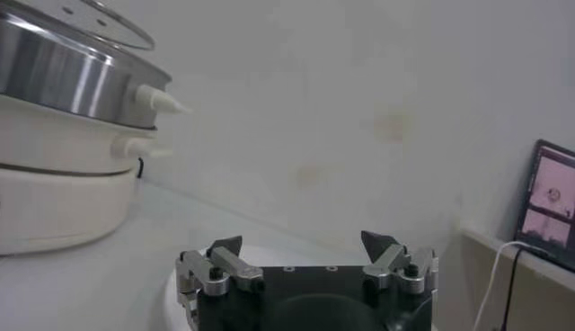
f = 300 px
Q: Which is further off, pixel (99, 35) or pixel (281, 29)?
A: Pixel (281, 29).
